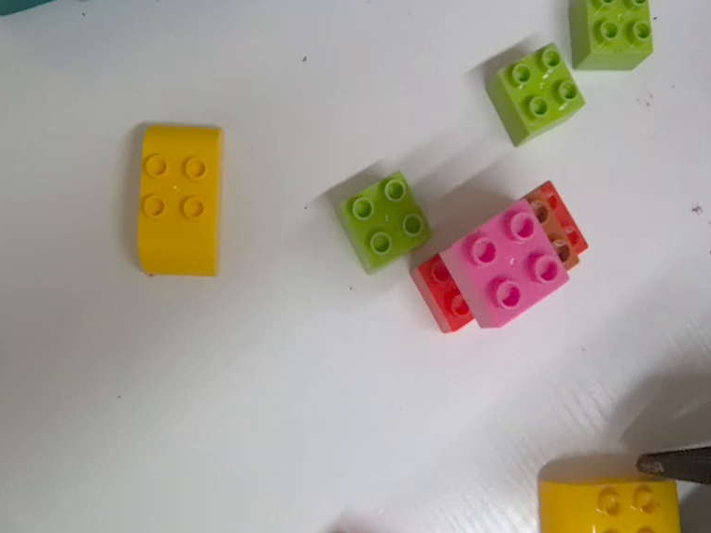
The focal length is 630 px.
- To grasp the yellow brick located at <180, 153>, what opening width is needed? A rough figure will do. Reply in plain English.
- Width-wise, the yellow brick located at <180, 153> comes in at 32 mm.
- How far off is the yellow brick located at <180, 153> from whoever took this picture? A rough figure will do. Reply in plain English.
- The yellow brick located at <180, 153> is at a depth of 264 mm.
